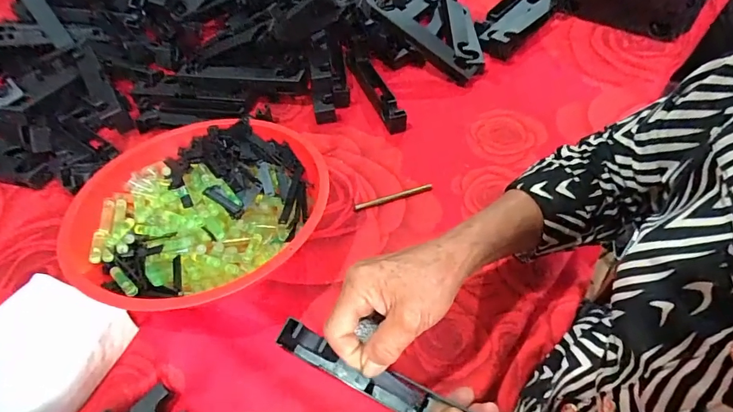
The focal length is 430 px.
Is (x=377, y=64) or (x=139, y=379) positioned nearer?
(x=139, y=379)

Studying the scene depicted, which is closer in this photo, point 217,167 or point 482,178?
point 217,167

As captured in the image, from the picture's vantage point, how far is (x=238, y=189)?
1.536 feet

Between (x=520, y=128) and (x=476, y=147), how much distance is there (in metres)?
0.077

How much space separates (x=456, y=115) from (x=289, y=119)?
9.61 inches

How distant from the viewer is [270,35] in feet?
2.112

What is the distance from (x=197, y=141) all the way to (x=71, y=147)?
0.204 meters

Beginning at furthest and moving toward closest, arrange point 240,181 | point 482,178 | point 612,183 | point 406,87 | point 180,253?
point 406,87
point 482,178
point 240,181
point 180,253
point 612,183

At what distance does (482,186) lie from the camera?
0.524 meters

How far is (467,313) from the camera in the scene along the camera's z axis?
0.405 meters

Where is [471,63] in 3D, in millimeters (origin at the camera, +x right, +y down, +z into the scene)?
(164, -222, 674)

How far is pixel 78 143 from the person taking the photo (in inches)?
22.46

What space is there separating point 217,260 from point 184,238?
48mm

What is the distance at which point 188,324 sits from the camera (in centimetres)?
38.7

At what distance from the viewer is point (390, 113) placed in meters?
0.592

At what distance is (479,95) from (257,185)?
0.372 metres

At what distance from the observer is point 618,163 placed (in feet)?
1.156

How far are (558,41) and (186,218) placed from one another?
0.664 m

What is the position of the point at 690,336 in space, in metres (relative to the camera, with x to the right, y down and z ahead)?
(0.149, 0.060, 0.198)

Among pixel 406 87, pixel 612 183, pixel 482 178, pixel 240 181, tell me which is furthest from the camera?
pixel 406 87

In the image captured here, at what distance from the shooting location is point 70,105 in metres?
0.633

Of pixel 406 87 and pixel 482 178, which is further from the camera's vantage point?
pixel 406 87

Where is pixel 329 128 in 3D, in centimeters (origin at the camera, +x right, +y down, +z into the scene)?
(-5.3, -11.2, 62.0)
